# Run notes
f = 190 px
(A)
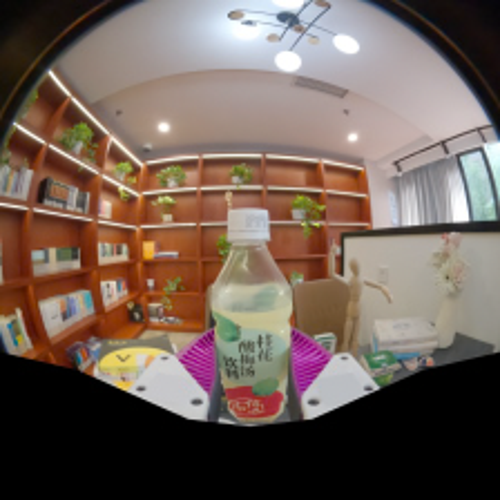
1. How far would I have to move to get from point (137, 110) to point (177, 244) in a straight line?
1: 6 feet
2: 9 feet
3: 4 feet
1: 6 feet
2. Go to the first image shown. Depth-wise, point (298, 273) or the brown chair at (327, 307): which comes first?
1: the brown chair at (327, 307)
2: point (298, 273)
1: the brown chair at (327, 307)
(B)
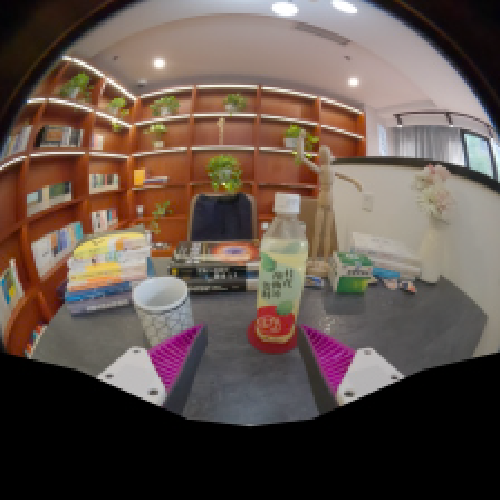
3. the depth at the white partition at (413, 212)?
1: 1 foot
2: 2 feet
2: 2 feet
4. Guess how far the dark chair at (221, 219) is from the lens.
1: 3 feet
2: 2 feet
1: 3 feet
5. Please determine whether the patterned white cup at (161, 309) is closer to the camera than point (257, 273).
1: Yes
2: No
1: Yes
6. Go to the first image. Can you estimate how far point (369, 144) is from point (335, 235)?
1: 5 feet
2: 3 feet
1: 5 feet
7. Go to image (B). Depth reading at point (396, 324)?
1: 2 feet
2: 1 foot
2: 1 foot
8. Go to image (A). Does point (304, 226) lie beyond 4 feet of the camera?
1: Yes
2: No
1: Yes
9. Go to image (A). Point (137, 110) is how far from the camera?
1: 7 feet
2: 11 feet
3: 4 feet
3: 4 feet
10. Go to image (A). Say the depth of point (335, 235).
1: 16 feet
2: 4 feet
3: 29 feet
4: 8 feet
4: 8 feet
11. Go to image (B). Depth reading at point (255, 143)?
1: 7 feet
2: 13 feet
1: 7 feet
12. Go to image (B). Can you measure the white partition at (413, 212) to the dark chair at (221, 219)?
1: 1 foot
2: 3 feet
2: 3 feet
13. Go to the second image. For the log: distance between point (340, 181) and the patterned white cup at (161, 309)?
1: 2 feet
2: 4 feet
2: 4 feet
